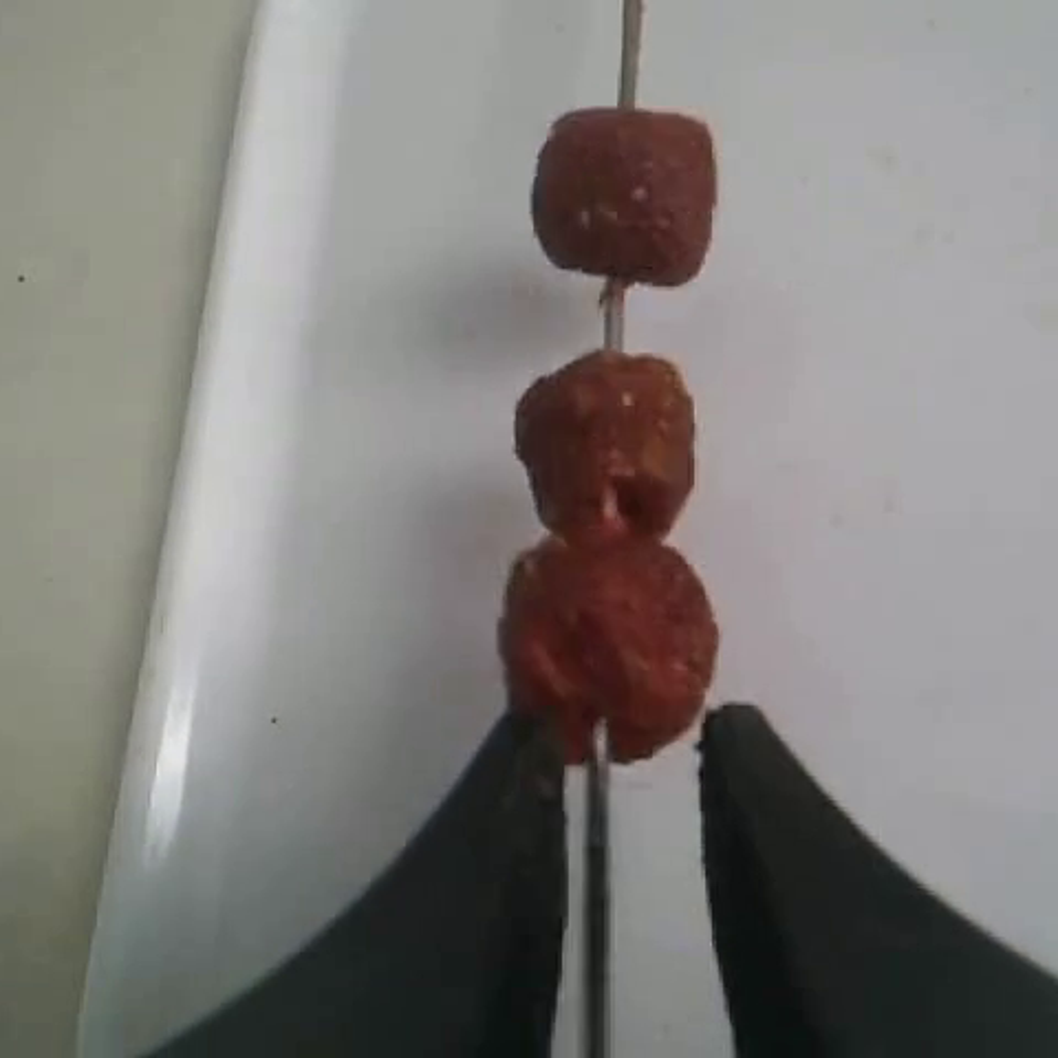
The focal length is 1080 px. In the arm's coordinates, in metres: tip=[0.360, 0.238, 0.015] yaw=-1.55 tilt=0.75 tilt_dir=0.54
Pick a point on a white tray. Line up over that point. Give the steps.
White tray: at (997, 331)
Spot straight below the gripper: (628, 791)
Gap right in the image: about 0.040 m
Gap up in the image: about 0.064 m
Image right, in the arm's axes = (cos(yaw), sin(yaw)) = (cos(-1.55), sin(-1.55)) = (0.021, -1.000)
Image up, in the arm's axes = (-sin(yaw), cos(yaw)) = (1.000, 0.021)
Move = gap right * image right + gap up * image up = 0.040 * (0.021, -1.000) + 0.064 * (1.000, 0.021) = (0.065, -0.039) m
Target = tip + move = (0.360, 0.238) + (0.065, -0.039) = (0.425, 0.199) m
Length of the move = sqrt(0.065^2 + (-0.039)^2) = 0.076 m
Lined up already (within 0.02 m)? 0.076 >= 0.02, so no
